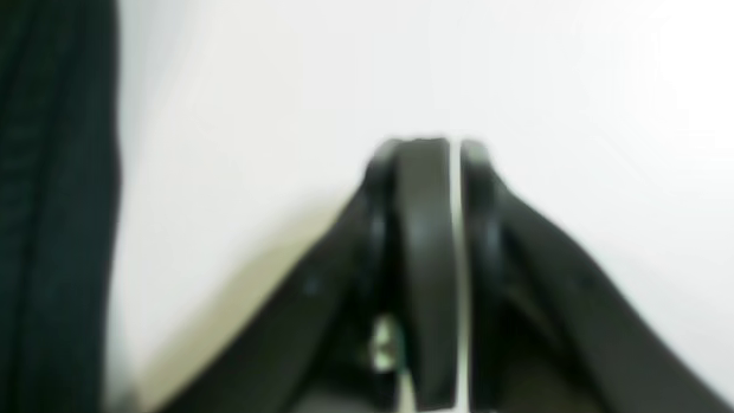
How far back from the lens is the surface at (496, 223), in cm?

Approx. 9.0 centimetres

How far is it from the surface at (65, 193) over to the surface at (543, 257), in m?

Approx. 0.109 metres

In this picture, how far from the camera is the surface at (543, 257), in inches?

Approx. 3.3 inches

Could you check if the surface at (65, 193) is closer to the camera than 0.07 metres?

No

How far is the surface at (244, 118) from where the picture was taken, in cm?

Approx. 14.7 centimetres

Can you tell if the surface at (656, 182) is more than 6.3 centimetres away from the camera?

Yes

